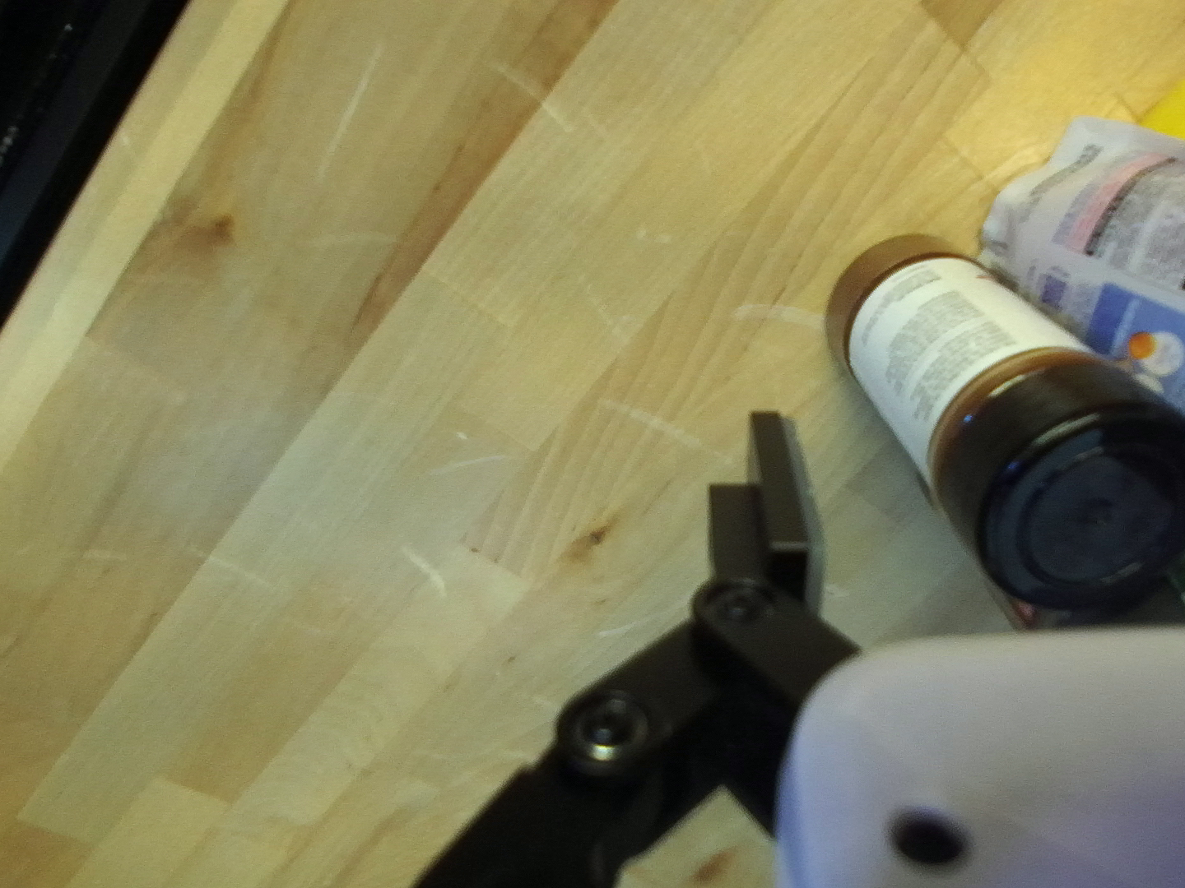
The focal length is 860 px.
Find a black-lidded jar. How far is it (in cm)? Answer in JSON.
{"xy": [1061, 460], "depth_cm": 14.8}
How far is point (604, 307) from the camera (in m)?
0.238
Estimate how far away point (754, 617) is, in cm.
11.2
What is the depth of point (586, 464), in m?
0.261
